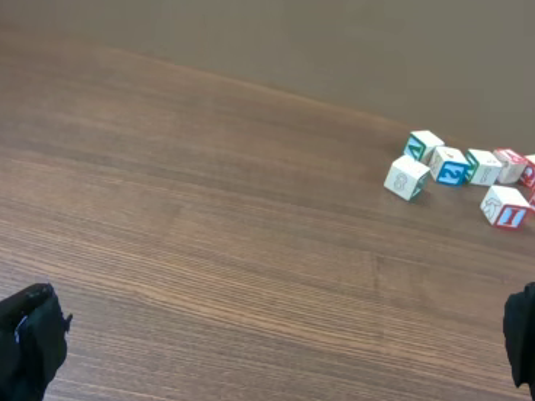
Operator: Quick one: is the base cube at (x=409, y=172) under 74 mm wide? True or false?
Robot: true
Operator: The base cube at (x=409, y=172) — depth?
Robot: About 464 mm.
